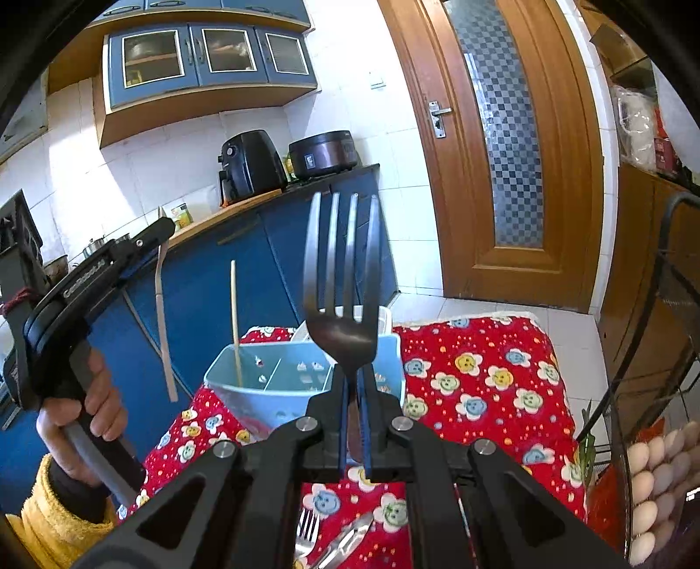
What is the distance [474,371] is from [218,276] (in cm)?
66.4

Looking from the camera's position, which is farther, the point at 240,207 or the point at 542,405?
the point at 240,207

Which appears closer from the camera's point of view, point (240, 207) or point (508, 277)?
point (240, 207)

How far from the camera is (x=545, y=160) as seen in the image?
800 mm

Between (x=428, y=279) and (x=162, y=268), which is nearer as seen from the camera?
(x=162, y=268)

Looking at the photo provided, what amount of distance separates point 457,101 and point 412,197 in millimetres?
559

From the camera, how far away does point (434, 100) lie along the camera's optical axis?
2.933ft

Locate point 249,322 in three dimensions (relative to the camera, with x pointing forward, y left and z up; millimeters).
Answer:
(790, 314, -56)

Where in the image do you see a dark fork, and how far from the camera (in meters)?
(348,338), 0.105 meters

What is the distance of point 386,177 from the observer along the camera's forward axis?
1281 mm

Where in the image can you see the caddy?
[245,385]

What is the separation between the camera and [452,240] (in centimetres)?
126.2

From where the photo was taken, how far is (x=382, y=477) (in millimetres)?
66

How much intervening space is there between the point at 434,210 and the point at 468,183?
0.228m

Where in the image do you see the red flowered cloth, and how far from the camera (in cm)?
(481, 372), 32.1 cm

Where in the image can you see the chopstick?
(235,324)

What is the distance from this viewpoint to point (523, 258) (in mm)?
1096

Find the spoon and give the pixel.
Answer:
(162,315)

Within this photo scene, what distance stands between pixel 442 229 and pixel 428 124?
1.722 ft

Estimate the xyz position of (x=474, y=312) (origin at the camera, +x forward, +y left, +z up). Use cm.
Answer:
(131.2, -65.1, -4.5)

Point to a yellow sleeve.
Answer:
(48,521)

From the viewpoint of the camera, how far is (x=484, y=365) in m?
0.328

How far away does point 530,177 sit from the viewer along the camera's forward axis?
2.901ft
